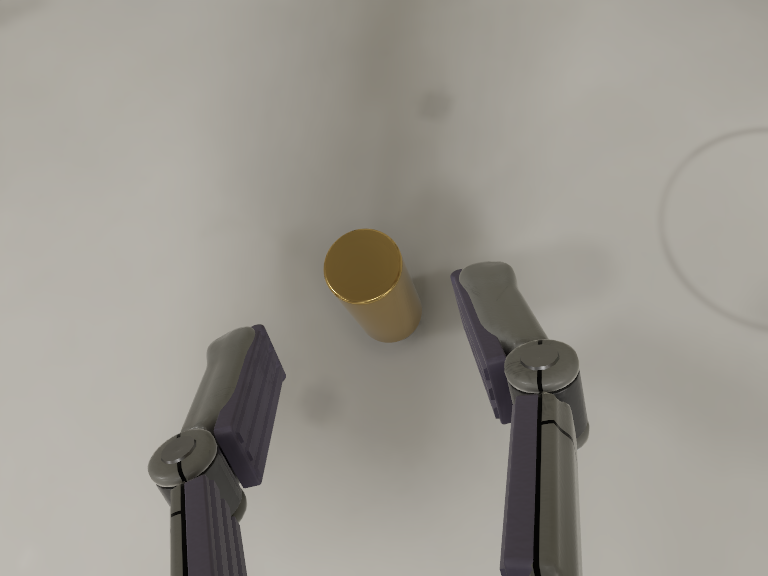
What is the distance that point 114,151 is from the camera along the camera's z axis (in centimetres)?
24.7

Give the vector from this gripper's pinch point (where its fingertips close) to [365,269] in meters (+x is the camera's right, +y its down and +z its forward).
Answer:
(-0.001, -0.020, 0.034)

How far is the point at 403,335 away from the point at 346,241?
0.046 meters

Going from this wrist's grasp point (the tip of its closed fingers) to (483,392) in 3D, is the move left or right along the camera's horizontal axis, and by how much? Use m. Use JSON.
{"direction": "right", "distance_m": 0.035}

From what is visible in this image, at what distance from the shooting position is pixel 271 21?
0.834ft

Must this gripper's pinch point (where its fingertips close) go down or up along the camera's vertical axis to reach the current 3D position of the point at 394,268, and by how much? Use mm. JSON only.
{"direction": "up", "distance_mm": 20}

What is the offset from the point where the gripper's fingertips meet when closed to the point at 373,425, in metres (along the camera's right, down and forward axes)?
(0.000, 0.029, 0.067)

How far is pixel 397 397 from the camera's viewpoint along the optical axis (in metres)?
0.197

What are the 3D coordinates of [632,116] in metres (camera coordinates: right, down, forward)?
(0.086, -0.060, 0.213)

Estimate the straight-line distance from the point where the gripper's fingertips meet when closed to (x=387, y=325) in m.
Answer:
0.054

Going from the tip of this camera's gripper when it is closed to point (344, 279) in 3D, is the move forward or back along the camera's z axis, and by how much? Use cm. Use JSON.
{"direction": "forward", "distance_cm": 3.4}

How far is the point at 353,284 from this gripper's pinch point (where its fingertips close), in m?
0.037

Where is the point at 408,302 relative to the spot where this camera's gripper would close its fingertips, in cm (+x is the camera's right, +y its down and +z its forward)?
(1.1, -1.1, 5.1)

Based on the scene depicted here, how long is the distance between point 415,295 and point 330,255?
35 mm

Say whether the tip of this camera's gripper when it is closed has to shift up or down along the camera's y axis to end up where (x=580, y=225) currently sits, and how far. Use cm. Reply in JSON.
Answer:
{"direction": "up", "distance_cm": 3.6}

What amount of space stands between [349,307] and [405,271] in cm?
1.8

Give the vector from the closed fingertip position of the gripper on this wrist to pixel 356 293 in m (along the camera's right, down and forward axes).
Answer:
(-0.003, -0.014, 0.032)

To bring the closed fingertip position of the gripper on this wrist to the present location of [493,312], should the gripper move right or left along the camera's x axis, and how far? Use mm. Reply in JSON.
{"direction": "right", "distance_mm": 24}

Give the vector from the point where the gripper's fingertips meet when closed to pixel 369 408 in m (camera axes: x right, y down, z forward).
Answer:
(-0.001, 0.024, 0.069)

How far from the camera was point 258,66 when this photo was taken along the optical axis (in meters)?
0.248
